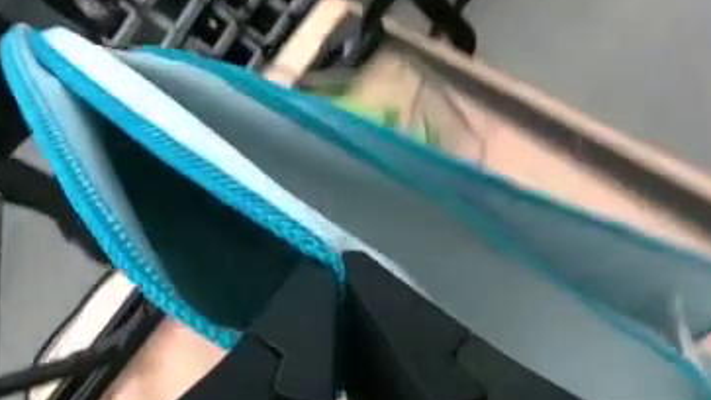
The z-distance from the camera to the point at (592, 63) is 63.8 inches.
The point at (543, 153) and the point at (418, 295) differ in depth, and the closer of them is the point at (418, 295).
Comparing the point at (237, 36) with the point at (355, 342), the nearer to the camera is the point at (355, 342).
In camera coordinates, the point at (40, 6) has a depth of 8.3 inches.
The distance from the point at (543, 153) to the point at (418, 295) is 18.0 inches.
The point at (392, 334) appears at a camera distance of 3.0 inches.
